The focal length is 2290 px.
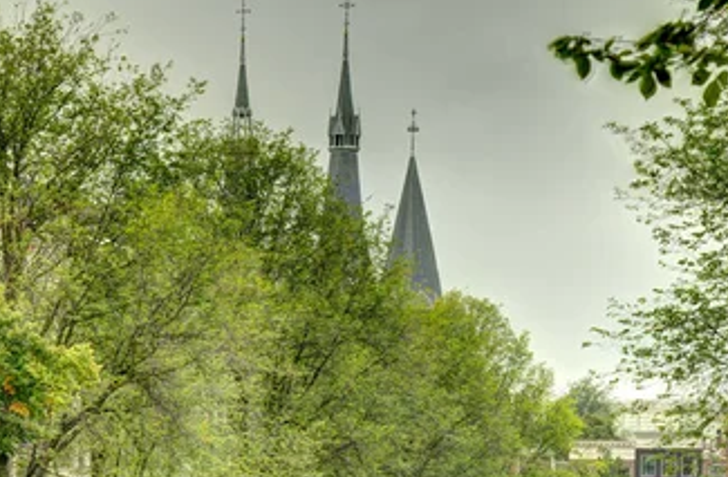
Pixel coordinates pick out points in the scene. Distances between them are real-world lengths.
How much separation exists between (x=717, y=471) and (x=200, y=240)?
610 inches

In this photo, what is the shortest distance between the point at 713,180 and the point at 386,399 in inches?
1400

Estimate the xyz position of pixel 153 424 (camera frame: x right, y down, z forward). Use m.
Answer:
(-5.10, 4.50, 55.17)

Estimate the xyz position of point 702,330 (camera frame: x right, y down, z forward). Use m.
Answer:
(6.23, 1.70, 42.45)

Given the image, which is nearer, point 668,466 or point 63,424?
point 668,466

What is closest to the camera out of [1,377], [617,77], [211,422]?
[617,77]

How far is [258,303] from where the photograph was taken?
62.4 meters

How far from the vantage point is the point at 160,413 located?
2178 inches

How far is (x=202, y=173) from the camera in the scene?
66.5 m

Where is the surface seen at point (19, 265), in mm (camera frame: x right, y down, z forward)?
(-8402, 649, 55466)

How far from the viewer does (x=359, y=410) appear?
7524 cm

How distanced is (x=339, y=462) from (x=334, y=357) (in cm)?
343

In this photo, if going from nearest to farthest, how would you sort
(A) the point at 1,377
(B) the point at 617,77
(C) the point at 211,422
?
1. (B) the point at 617,77
2. (A) the point at 1,377
3. (C) the point at 211,422

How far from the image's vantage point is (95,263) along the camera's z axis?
5574 centimetres

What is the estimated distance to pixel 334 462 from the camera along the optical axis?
74.3 m

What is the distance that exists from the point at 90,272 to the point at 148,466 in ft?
18.1

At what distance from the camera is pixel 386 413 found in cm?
7783

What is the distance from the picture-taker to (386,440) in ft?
257

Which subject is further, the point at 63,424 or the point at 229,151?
the point at 229,151

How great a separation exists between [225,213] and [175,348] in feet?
46.6

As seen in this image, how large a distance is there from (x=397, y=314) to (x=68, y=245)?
24345 millimetres

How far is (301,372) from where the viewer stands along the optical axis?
2764 inches
